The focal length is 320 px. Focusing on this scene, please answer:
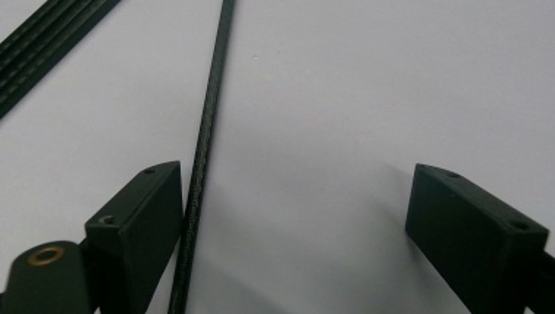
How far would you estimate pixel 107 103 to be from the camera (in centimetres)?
12.2

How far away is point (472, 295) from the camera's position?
7.0cm

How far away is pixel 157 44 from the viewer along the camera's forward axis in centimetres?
13.4

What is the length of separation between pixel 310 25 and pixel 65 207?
0.122m

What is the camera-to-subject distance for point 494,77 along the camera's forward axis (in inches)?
5.47

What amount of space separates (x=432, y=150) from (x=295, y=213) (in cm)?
5.8

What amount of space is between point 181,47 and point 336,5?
0.245 feet

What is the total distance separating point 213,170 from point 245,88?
0.037 metres

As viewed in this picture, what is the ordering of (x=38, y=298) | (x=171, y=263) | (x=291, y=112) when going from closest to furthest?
(x=38, y=298), (x=171, y=263), (x=291, y=112)

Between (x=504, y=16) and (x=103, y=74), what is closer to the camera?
(x=103, y=74)

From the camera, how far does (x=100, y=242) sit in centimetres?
6.0

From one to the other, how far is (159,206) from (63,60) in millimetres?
97

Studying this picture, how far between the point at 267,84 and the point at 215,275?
7.5 cm

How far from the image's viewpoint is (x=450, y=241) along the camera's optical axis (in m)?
0.076

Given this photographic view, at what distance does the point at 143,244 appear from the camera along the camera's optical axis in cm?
6.6

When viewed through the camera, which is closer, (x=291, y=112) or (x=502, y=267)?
(x=502, y=267)

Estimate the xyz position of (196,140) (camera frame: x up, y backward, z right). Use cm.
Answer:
(0.6, -11.8, -3.1)

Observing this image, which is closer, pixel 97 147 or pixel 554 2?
pixel 97 147

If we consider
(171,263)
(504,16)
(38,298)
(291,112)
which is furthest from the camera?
(504,16)

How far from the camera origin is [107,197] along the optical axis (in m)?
0.108

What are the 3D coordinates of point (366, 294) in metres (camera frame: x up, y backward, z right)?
(-0.044, -0.103, 0.028)

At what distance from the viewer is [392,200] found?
4.52 inches

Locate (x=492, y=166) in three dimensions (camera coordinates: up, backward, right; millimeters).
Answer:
(-4, -123, 81)
